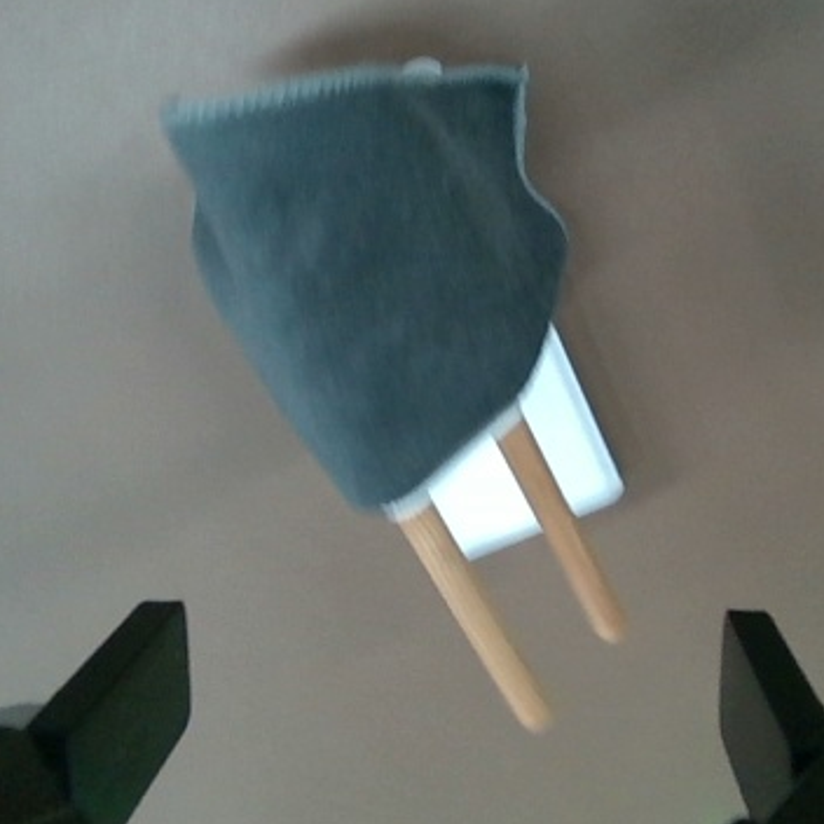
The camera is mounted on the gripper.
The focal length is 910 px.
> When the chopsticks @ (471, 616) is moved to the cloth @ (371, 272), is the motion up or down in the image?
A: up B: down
A: up
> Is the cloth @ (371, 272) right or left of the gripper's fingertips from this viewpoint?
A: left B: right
A: left
